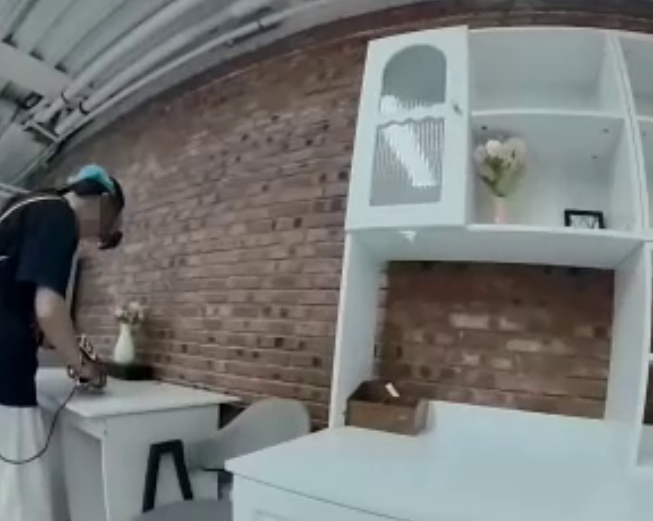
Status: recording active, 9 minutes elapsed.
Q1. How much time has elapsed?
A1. 9 minutes

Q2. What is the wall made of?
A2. Brown bricks

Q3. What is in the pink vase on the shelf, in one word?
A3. Flowers

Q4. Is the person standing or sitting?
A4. Standing

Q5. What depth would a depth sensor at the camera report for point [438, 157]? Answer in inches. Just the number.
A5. 34

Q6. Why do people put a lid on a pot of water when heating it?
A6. A lid traps heat so the water boils faster.

